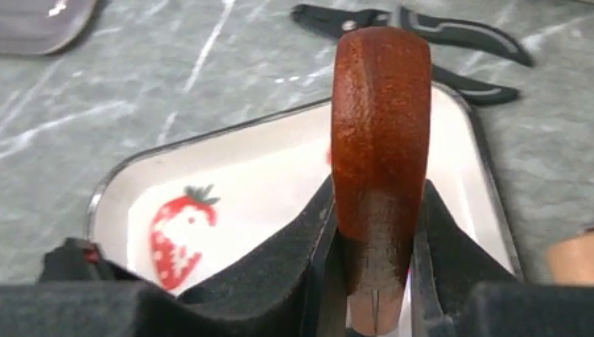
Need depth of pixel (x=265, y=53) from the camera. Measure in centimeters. about 42.8 cm
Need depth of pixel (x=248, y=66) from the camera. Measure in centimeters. about 43.0 cm
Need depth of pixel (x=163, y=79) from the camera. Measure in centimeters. about 45.3 cm
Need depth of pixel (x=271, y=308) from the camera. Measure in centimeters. about 6.6 cm
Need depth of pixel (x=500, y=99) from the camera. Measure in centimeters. about 34.5 cm
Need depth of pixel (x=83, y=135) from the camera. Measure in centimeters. about 46.2 cm
